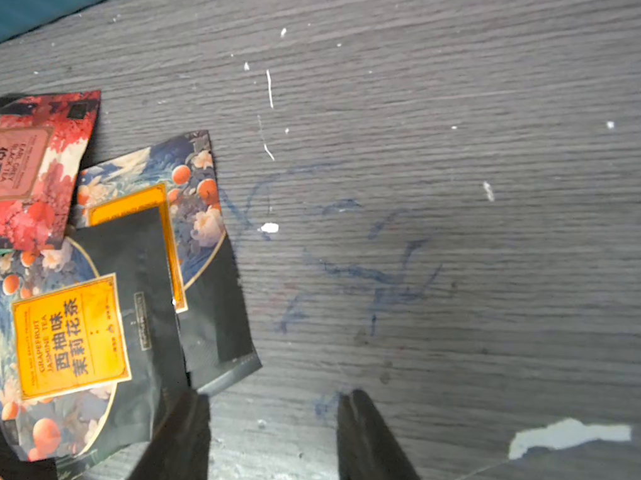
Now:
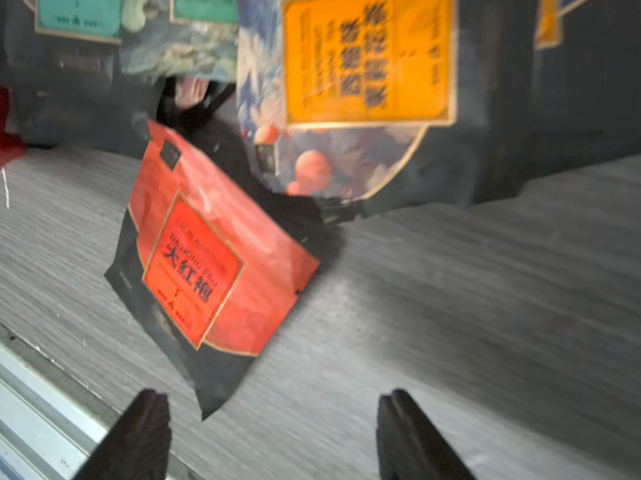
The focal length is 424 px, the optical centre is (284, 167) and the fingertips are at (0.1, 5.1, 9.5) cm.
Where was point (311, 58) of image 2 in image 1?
[33, 344]
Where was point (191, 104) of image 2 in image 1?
out of view
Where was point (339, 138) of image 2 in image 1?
[60, 404]
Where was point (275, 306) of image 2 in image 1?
out of view
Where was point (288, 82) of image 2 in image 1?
[20, 365]
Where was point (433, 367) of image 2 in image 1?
out of view
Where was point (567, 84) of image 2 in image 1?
[200, 333]
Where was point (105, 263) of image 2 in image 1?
out of view
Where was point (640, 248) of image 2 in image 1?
[268, 444]
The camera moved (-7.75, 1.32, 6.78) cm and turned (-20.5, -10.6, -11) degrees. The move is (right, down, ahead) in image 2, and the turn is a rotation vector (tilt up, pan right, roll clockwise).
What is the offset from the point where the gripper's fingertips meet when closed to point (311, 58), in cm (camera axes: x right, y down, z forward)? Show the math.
Match in image 1: (33, 344)
Lens distortion: small
Without the rotation = (33, 344) rotated by (20.5, 10.6, 11) degrees = (129, 140)
Disparity in x = 129 - 311 = -182 px
Pixels from centre = 129 - 284 = -155 px
Depth = (focal length · move right - pixels from centre · move ahead) / disparity = (424 · (-7.75) - (-155) · 6.78) / (-182) = (-3286 - (-1050.9)) / (-182) = -2235.1 / (-182) = 12.3 cm
Right of the camera ≈ 0.8 cm
Down from the camera ≈ -3.0 cm
From the fingertips = (right, down, depth) - fingertips = (0.8, -3.0, 12.3) - (0.1, 5.1, 9.5) = (0.7, -8.1, 2.8) cm
Is that point where the fingertips would close? no
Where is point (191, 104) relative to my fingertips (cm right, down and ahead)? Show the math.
Match in image 1: out of view, so can't triangulate
Depth ≈ 15.3 cm
Right of the camera ≈ -3.4 cm
Down from the camera ≈ -2.1 cm
From the fingertips = (right, down, depth) - fingertips = (-3.4, -2.1, 15.3) - (0.1, 5.1, 9.5) = (-3.5, -7.2, 5.8) cm
Is that point where the fingertips would close? no
